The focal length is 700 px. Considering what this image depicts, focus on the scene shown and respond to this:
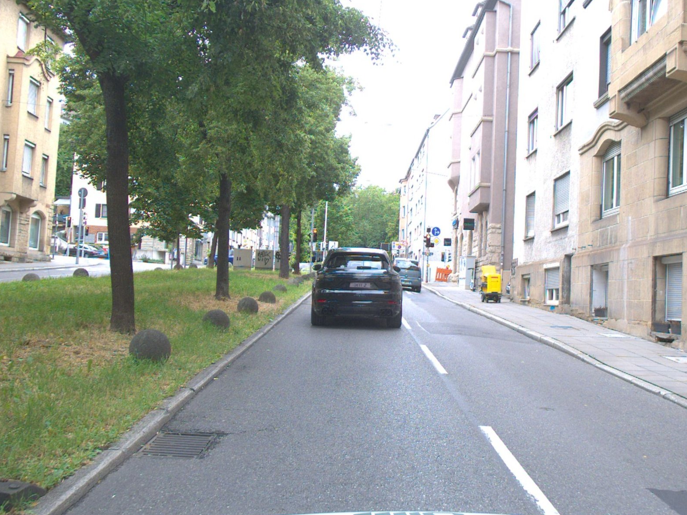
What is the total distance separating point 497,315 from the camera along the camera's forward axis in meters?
20.9

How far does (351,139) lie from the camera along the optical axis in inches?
1685

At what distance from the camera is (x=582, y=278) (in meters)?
20.2

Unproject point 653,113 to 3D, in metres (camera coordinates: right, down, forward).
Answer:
(7.19, -3.17, 15.94)

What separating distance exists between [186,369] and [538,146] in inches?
822

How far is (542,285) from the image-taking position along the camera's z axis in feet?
80.8

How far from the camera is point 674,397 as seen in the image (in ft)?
29.4

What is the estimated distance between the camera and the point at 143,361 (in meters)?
7.96

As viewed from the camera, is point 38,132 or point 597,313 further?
point 38,132

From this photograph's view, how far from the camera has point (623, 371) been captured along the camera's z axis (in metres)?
10.9

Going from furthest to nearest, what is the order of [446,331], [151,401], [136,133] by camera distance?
[446,331]
[136,133]
[151,401]

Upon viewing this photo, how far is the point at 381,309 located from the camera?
14.3m

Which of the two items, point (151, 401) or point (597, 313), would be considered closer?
point (151, 401)

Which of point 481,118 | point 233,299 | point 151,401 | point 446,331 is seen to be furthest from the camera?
point 481,118

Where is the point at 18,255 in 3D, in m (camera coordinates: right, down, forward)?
(-17.55, -0.13, 38.65)

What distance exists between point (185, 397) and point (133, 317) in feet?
12.1

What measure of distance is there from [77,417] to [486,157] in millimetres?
31809

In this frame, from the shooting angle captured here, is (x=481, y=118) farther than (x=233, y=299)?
Yes

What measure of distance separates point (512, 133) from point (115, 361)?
2993 cm

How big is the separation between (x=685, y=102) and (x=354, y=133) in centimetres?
2962

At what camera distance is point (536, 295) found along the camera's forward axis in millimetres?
25253

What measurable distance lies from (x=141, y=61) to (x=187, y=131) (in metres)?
9.78

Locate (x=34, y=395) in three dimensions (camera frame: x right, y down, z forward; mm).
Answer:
(-2648, 1133, 6146)
